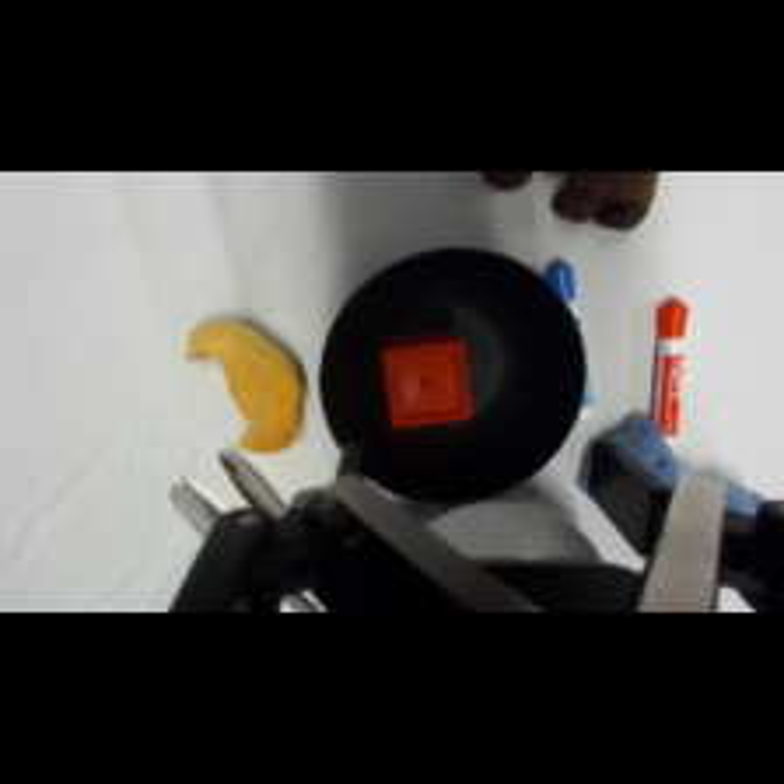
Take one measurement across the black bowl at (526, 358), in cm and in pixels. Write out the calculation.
Actual size ≈ 17.5 cm
Edges: (323, 376), (582, 376)
Size in pixels = 582 - 323 = 259 px
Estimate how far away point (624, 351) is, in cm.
33.8
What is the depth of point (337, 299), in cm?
32.6
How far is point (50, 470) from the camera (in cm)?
36.0
